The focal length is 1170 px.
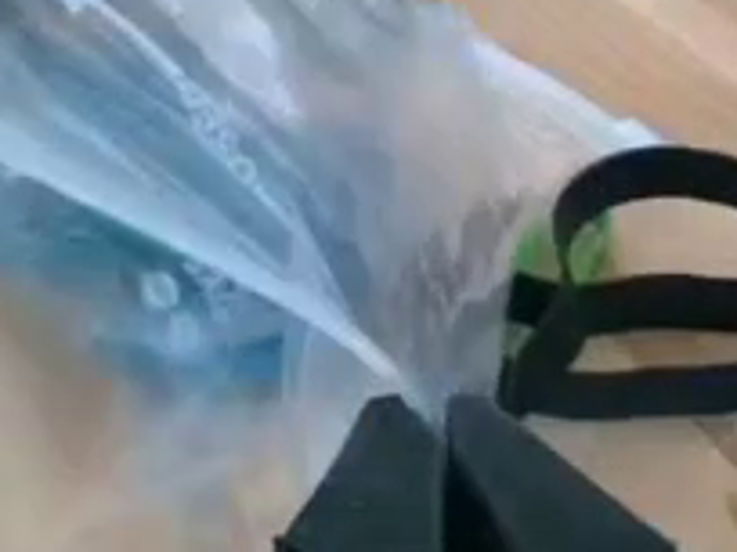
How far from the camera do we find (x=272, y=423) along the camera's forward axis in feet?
0.853

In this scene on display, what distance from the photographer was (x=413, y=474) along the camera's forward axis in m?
0.088

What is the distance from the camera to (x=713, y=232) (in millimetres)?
290

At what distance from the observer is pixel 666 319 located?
0.863 ft

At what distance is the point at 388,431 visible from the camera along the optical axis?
9.6 cm

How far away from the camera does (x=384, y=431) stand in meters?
0.096

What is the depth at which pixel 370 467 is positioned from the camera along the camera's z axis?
0.291ft

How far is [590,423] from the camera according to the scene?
25.0 centimetres
